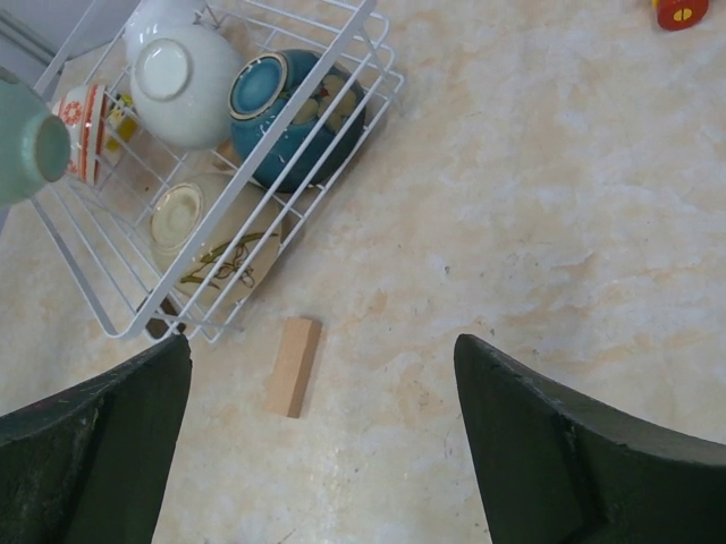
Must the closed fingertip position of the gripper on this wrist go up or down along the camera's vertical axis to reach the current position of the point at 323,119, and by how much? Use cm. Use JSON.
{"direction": "up", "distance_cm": 13.1}

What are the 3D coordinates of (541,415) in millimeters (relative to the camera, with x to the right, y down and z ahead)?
(32, 26, 90)

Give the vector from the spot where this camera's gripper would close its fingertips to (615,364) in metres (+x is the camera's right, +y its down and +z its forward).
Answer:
(0.157, 0.031, 0.139)

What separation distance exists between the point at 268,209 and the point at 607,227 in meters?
0.24

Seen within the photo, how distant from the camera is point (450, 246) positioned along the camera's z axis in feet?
1.18

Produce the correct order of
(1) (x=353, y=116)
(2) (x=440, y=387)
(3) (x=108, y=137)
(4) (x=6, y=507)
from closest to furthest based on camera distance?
1. (4) (x=6, y=507)
2. (2) (x=440, y=387)
3. (1) (x=353, y=116)
4. (3) (x=108, y=137)

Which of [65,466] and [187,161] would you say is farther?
[187,161]

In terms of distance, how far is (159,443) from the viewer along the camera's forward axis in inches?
4.58

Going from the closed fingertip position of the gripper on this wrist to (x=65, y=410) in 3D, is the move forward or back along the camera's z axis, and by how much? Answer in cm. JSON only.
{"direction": "back", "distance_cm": 6.5}

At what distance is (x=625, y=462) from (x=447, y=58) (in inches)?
16.23

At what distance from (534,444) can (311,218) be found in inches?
14.07

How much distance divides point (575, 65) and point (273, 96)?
0.22 metres

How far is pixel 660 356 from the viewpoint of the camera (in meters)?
0.28

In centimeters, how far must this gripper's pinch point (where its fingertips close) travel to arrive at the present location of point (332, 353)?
23.3

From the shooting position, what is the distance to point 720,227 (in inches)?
11.27

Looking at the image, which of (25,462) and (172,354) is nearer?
(25,462)

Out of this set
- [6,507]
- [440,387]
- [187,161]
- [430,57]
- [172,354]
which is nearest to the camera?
[6,507]

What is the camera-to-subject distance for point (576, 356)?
11.74 inches

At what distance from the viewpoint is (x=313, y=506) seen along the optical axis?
0.34 m

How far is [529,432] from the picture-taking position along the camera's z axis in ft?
0.31

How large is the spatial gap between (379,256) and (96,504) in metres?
0.31

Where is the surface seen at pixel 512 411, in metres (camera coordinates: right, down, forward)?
(0.031, 0.029, 0.104)

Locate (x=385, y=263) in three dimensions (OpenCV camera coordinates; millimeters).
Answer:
(16, -7, 382)

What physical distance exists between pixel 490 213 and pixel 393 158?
10.3cm

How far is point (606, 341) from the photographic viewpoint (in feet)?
0.96

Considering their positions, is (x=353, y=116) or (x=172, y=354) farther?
(x=353, y=116)

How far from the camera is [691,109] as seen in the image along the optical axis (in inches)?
12.40
